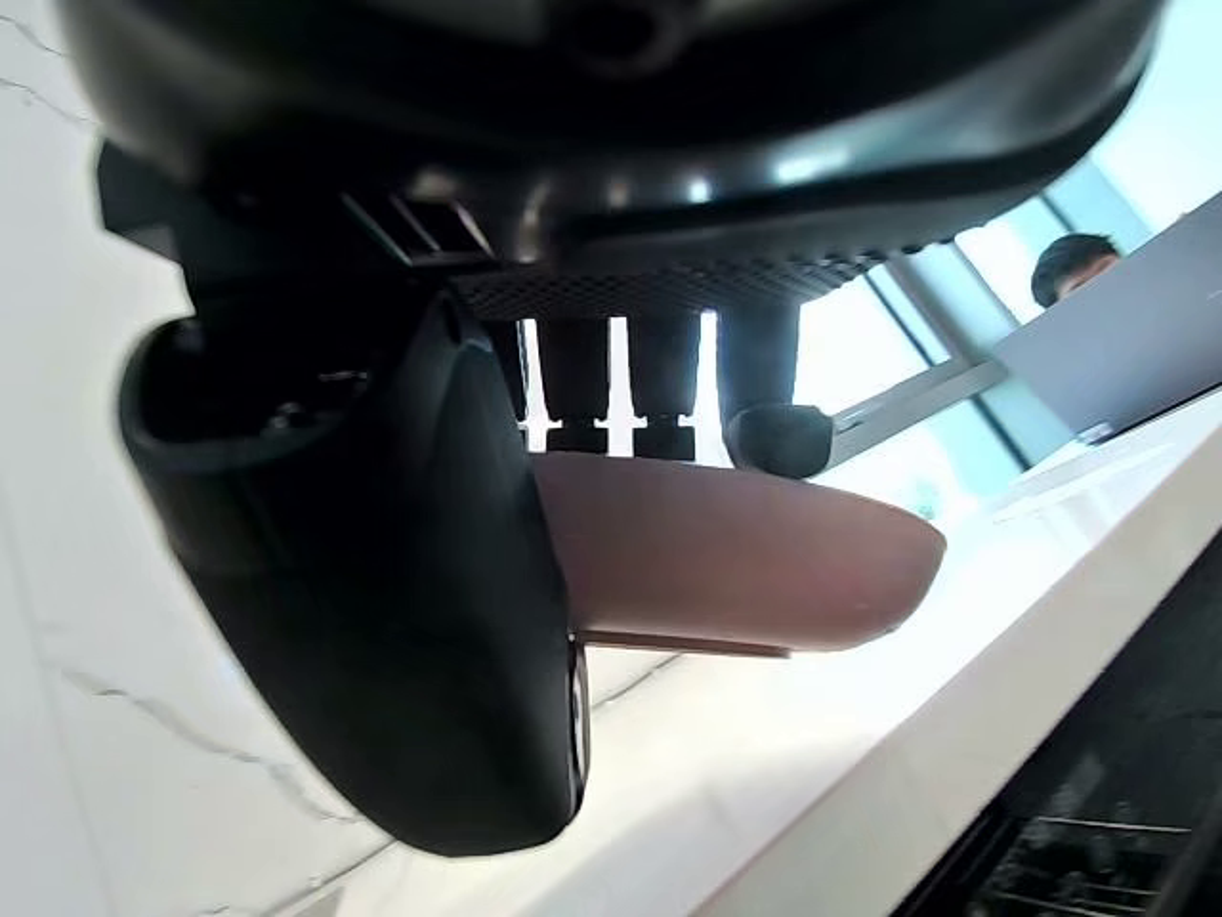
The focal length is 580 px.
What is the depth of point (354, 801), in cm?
6.2
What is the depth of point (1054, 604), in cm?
26.8
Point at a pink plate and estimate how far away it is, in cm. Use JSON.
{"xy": [749, 566], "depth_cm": 9.4}
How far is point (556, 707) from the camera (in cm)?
7.2
